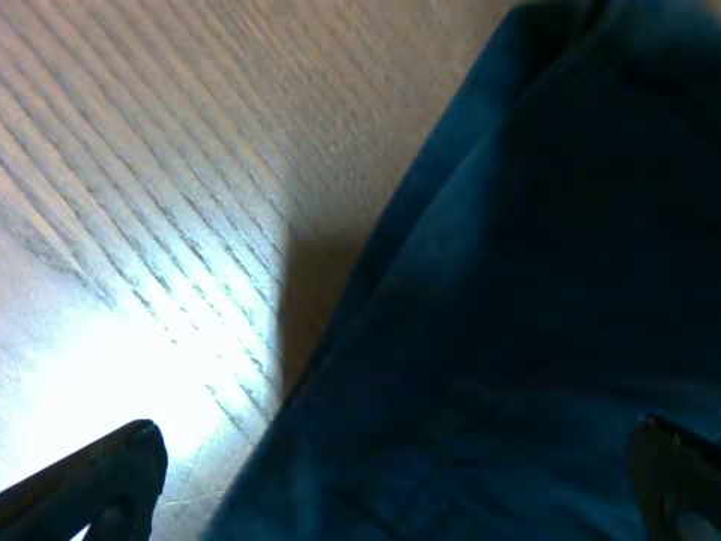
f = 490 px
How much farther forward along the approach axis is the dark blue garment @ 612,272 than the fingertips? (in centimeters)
Approximately 6.3 centimeters.
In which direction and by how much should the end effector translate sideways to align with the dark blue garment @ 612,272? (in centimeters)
6.7 centimeters right.
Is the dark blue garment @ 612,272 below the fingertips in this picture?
No.
